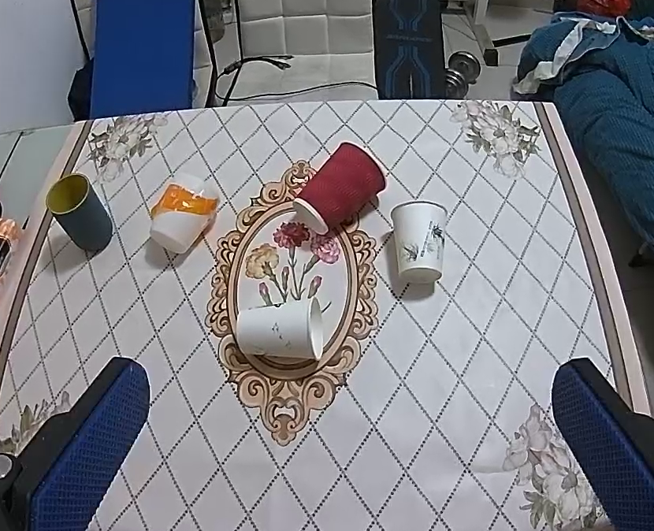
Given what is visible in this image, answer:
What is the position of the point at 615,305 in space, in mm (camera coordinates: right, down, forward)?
(385, 61, 570)

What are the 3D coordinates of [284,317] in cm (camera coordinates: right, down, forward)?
(-4.6, 5.6, 52.0)

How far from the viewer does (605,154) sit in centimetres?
128.9

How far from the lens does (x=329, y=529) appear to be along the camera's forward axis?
0.46 metres

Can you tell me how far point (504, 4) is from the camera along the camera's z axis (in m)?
2.25

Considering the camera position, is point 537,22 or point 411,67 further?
point 537,22

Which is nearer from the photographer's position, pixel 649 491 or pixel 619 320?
pixel 649 491

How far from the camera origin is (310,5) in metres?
1.23

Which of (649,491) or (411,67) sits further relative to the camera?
(411,67)

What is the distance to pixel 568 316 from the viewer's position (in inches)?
22.41

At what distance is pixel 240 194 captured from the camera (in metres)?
0.69

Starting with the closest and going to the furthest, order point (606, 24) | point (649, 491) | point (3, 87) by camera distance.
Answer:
point (649, 491) < point (3, 87) < point (606, 24)

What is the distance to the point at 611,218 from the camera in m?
1.37

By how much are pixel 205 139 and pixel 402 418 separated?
52.5cm

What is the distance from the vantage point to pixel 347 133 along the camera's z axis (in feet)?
2.46

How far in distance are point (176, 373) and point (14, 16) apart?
3.218 feet

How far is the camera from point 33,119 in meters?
1.06

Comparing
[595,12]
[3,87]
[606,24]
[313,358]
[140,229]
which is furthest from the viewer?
[595,12]

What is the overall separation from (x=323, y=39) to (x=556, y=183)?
35.36 inches

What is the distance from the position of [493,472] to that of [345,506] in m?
0.16

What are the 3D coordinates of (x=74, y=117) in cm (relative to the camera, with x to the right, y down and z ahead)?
(-75.1, -41.8, 125.1)

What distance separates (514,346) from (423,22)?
169.2cm

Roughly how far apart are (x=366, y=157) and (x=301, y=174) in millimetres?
130
